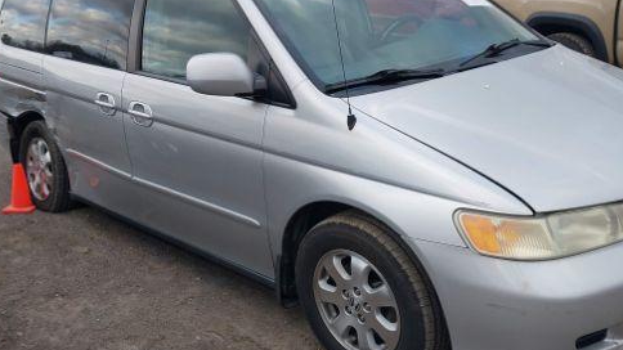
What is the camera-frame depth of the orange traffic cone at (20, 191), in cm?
520.7
